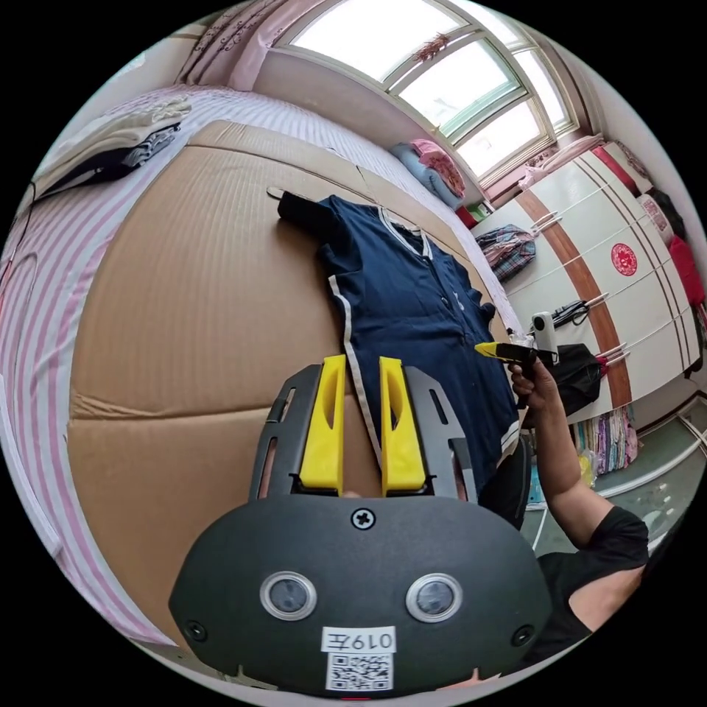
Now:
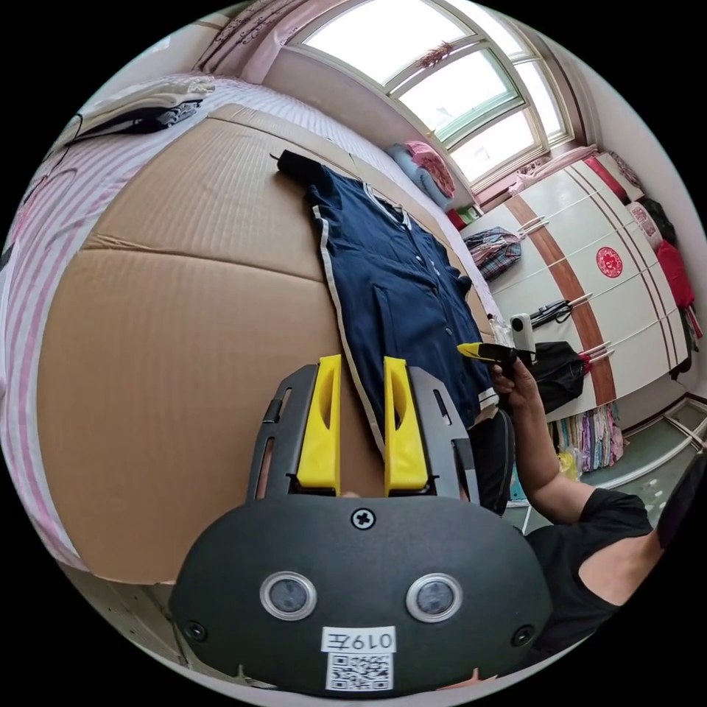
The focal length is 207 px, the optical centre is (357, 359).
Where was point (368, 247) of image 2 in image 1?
[394, 312]
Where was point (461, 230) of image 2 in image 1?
[472, 228]
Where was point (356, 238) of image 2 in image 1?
[380, 307]
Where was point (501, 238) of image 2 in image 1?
[514, 237]
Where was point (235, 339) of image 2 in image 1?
hidden
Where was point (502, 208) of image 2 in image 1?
[513, 203]
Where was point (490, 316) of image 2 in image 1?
[509, 331]
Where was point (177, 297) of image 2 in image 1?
[206, 473]
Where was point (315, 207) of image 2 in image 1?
[332, 278]
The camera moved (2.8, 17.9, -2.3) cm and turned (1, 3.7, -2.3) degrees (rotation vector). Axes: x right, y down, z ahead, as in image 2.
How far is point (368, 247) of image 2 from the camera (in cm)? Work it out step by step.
Match in image 1: (394, 312)
Lens distortion: too large to triangulate
Depth ≈ 45.0 cm
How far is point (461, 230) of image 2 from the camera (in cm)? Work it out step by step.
Match in image 1: (472, 228)
Lens distortion: too large to triangulate
Depth ≈ 299.2 cm
